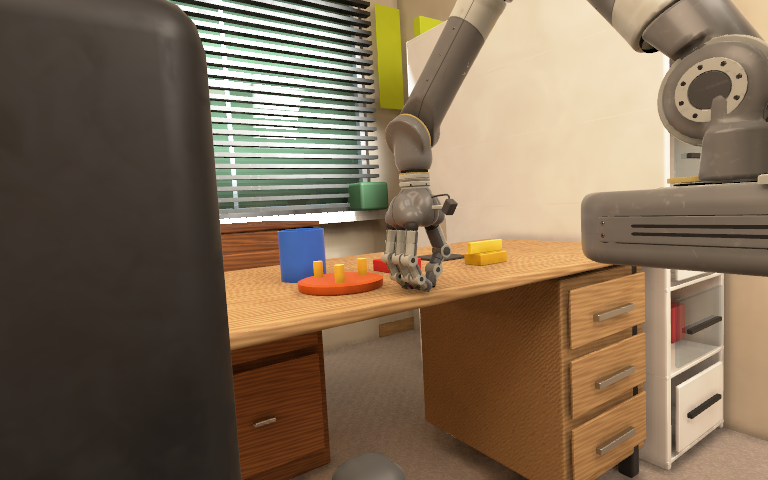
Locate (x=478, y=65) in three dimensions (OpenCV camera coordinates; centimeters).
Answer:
(41.0, -75.8, 195.6)

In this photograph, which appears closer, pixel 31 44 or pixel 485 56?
pixel 31 44

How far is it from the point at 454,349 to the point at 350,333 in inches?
60.08

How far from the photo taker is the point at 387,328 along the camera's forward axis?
3.128 meters

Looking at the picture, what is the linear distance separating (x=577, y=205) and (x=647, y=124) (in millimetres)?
347

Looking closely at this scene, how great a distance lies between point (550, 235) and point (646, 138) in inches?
18.74

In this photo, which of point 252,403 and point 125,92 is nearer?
point 125,92

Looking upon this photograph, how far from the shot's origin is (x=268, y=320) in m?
0.704

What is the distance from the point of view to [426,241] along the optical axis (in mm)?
2355

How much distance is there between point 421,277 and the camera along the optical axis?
831 mm

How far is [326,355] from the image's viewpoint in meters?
2.788

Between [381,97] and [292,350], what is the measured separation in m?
2.011

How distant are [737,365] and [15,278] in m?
2.097

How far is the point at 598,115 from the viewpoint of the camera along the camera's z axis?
60.49 inches

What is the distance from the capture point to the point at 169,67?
31.9 cm

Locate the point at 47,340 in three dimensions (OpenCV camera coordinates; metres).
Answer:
(-0.211, 0.063, 0.283)

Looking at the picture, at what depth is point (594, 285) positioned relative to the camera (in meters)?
1.237

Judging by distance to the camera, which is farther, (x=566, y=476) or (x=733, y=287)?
(x=733, y=287)

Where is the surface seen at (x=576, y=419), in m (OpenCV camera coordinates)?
(0.529, 0.493, 1.237)

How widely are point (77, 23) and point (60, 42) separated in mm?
17

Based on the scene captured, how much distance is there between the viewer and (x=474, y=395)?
58.15 inches

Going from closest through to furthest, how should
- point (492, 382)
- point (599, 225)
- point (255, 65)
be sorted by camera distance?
point (599, 225)
point (492, 382)
point (255, 65)

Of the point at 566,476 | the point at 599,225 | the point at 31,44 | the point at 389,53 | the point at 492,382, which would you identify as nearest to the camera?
the point at 31,44
